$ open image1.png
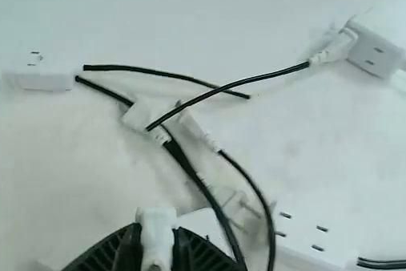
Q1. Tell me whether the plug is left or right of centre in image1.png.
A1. left

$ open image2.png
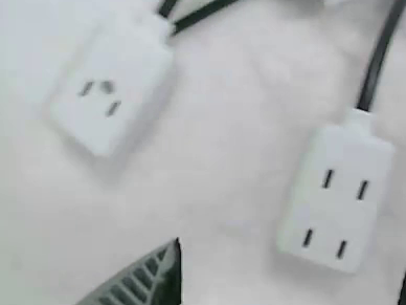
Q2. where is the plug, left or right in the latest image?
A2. right

